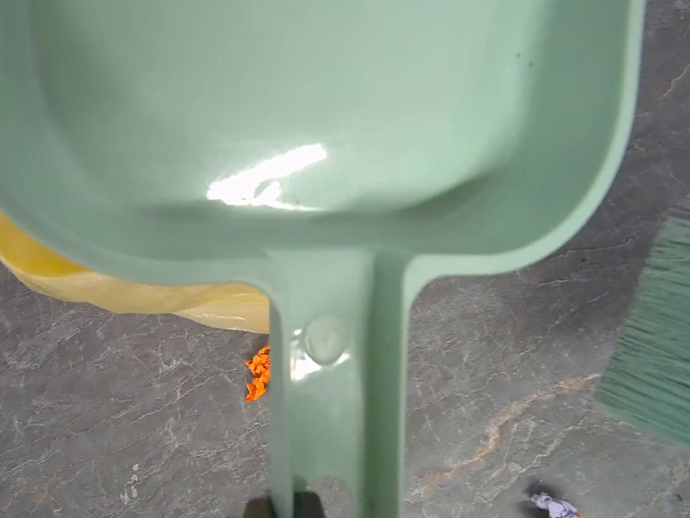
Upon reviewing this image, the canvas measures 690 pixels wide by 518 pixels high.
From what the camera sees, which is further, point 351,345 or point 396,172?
point 396,172

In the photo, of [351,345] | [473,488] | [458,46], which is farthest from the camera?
[473,488]

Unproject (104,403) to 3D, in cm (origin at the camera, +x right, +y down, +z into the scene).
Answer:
(-25.5, 14.4, 40.8)

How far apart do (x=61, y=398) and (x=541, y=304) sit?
49.0 cm

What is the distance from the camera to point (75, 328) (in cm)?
43.0

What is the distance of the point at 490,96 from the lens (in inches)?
4.93

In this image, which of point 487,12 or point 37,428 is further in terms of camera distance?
point 37,428

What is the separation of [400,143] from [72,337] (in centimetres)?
45.6

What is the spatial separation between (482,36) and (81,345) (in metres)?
0.47

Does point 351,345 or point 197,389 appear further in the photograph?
point 197,389

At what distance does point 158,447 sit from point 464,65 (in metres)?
0.41

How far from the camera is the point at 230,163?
104 mm

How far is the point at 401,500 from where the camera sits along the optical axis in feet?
0.29

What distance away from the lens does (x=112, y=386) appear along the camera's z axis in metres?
0.41

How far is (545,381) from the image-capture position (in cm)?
39.9

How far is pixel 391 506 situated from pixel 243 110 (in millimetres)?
91

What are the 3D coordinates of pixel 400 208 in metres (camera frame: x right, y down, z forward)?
(0.014, -0.013, 0.122)

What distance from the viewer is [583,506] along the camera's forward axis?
37.4cm

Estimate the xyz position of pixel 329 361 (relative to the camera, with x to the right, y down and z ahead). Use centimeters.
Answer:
(-0.4, 2.1, 9.1)

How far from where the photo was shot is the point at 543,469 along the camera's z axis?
381mm

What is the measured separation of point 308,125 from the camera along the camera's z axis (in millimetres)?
111

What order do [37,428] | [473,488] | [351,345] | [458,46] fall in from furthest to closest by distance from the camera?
[37,428] > [473,488] > [458,46] > [351,345]

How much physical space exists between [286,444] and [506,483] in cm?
35.8
